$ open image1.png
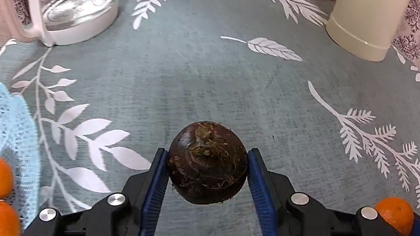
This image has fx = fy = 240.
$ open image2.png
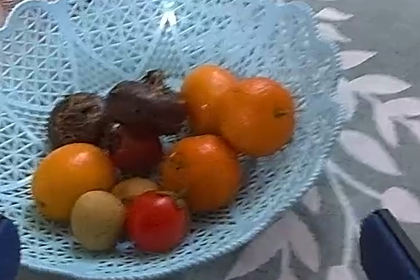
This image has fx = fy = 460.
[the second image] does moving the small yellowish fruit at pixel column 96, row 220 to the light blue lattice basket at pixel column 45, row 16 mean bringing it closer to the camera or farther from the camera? farther
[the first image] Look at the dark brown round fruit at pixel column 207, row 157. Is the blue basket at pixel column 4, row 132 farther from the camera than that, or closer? farther
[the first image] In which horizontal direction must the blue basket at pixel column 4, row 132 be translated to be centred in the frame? right
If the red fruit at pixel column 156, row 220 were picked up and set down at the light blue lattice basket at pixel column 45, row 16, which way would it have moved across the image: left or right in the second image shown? left
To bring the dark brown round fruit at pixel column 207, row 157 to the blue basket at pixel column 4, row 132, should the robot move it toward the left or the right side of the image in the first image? left
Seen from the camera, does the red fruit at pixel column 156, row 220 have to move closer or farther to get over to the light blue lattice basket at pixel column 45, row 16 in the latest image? farther
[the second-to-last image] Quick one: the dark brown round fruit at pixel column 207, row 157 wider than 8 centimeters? no
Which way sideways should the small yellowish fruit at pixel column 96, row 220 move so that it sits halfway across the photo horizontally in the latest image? right
